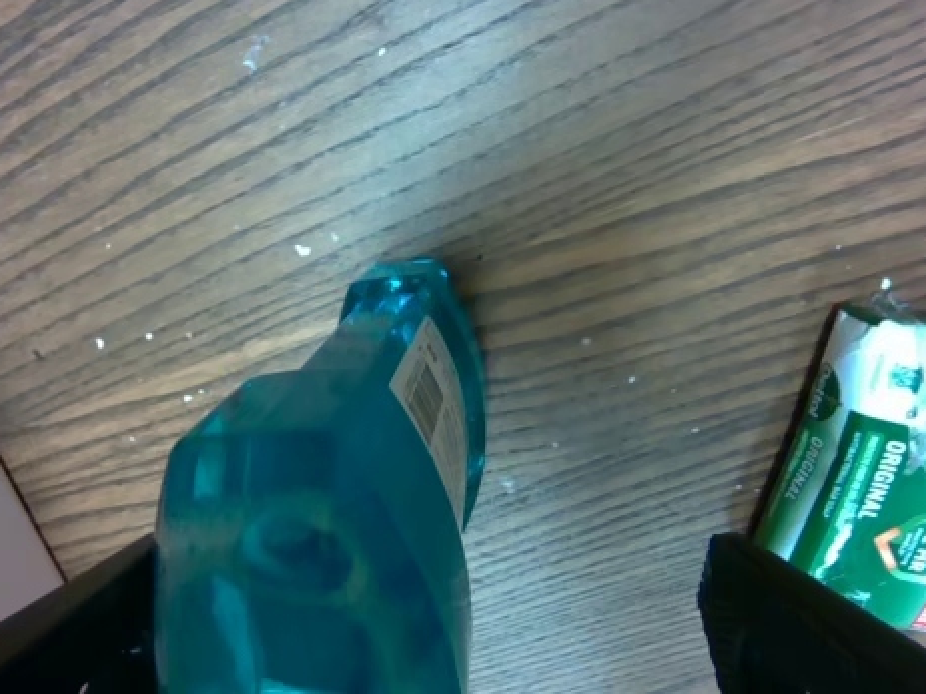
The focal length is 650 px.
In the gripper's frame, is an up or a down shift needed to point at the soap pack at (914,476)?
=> To aim directly at the soap pack at (914,476), the end effector must shift, in its own frame, down.
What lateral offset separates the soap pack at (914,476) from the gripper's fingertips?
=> Roughly 0.126 meters right for the soap pack at (914,476).
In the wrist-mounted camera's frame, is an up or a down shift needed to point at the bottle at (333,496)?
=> Up from the camera's view.
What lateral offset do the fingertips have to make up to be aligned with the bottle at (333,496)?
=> 0.011 meters left.
